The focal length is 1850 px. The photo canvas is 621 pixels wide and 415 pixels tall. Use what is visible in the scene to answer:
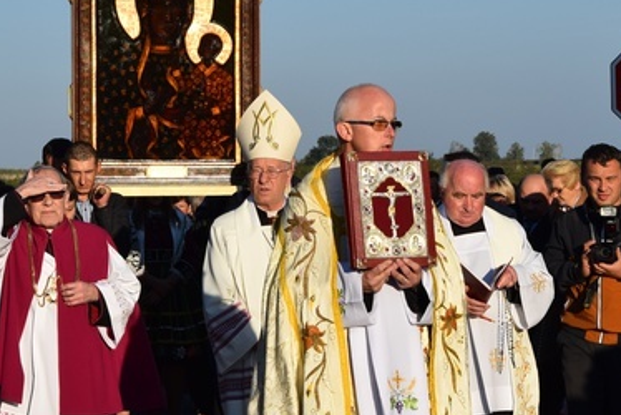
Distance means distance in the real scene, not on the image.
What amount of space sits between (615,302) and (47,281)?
3009 mm

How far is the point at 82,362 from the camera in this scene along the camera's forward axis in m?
8.03

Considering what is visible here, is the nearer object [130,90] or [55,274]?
[55,274]

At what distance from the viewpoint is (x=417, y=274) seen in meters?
6.82

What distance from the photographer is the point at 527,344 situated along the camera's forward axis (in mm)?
8442

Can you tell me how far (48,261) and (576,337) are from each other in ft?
9.57

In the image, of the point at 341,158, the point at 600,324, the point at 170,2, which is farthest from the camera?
the point at 170,2

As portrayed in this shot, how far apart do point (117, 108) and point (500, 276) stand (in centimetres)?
744

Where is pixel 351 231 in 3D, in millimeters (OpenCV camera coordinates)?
(149, 88, 6758)

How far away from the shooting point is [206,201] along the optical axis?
13.2 meters

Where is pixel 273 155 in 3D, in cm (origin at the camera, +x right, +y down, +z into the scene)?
(-20, -28, 998)

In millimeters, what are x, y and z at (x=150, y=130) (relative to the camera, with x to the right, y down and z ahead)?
(-1299, -626, 14948)

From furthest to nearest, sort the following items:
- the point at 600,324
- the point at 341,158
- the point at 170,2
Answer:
1. the point at 170,2
2. the point at 600,324
3. the point at 341,158

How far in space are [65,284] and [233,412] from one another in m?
1.99

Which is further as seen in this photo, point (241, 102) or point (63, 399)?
point (241, 102)

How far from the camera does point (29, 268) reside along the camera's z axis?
7995 mm

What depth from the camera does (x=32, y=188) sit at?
796cm

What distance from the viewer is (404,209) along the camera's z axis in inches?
268

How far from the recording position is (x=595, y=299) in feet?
30.9

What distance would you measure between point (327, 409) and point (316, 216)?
746 millimetres

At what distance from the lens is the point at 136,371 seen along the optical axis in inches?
337

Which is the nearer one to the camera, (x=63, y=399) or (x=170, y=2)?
(x=63, y=399)

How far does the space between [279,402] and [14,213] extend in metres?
1.64
